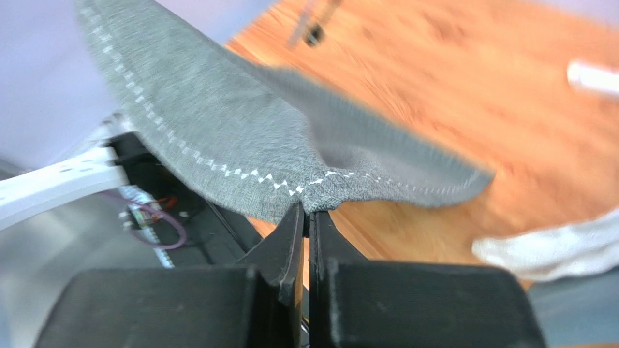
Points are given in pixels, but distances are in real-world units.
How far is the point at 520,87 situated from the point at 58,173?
78.3 cm

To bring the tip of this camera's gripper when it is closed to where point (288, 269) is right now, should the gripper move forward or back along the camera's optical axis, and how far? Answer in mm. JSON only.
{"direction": "back", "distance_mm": 77}

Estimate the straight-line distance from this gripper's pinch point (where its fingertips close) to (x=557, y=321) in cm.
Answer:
42.1

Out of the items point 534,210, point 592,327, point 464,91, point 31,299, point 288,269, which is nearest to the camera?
point 288,269

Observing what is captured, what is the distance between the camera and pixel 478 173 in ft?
1.62

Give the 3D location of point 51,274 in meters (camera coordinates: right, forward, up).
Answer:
(-0.515, 0.627, -0.207)

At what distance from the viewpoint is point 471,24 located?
63.9 cm

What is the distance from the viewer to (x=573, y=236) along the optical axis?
39.4 cm

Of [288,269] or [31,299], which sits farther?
[31,299]

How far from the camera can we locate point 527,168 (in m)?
0.49

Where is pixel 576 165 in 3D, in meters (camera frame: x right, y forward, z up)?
(0.414, 0.471, 0.011)

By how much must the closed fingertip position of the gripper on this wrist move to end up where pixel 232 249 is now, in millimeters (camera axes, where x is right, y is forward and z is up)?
(-128, 403, -118)

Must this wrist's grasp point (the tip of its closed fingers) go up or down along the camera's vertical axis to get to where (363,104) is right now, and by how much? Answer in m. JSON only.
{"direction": "up", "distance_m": 0.153}

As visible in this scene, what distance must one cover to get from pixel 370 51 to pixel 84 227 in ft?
2.36

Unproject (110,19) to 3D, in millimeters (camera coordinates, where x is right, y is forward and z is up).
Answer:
(-122, 192, 96)

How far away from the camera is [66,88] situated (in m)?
0.68

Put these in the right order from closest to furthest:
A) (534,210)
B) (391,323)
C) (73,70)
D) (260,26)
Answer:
(391,323)
(534,210)
(73,70)
(260,26)

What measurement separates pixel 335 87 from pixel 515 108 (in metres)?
0.33

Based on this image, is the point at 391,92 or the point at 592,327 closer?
the point at 592,327

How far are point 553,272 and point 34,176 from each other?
741 millimetres

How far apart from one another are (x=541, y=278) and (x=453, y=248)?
109 millimetres

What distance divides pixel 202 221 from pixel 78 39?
463 millimetres

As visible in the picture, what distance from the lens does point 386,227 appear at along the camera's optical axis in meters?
0.50

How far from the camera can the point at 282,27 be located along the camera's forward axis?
2.574ft

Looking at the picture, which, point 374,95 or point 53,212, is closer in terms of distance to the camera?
point 374,95

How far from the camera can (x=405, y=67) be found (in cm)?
63.3

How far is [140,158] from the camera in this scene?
521mm
